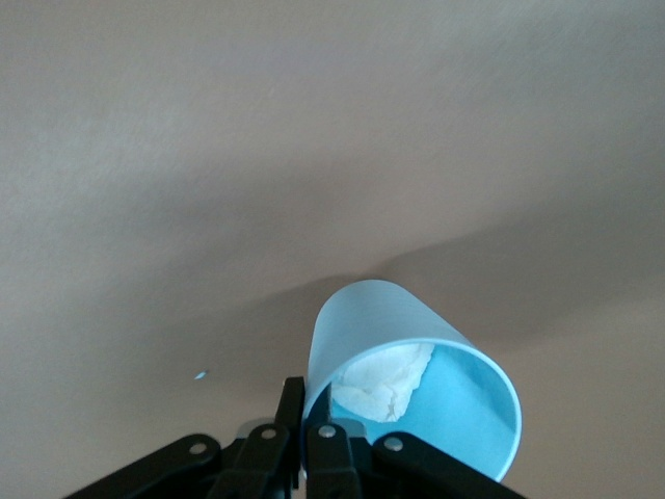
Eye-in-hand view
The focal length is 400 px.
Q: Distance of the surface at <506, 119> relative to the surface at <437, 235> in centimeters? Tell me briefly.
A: Looks like 6.7 centimeters.
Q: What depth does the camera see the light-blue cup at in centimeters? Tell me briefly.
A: The depth is 17.0 centimeters.
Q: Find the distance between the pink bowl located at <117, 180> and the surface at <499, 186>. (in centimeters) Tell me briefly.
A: I don't see any pink bowl in this image.
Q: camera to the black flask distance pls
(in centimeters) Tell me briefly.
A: I can't find the black flask in this picture.
